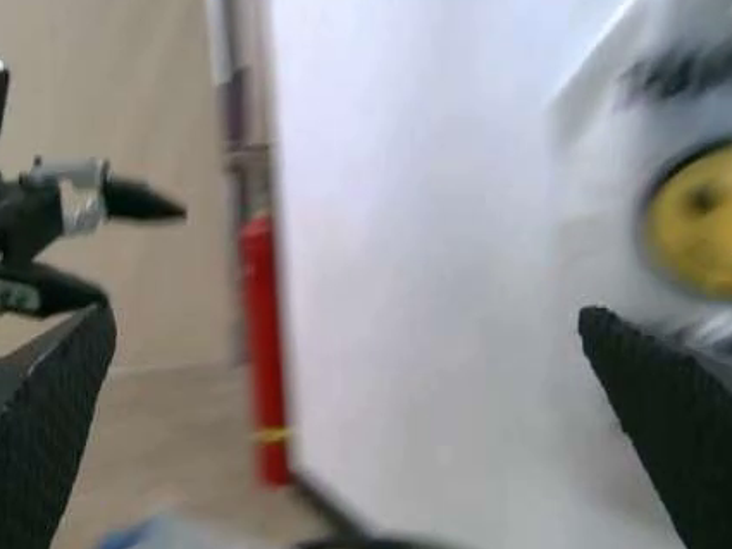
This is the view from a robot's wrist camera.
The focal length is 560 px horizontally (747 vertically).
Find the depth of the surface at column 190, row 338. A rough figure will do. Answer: 222 centimeters.
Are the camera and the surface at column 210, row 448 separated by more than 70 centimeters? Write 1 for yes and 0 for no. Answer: 1
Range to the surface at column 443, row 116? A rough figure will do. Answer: 74 centimeters.
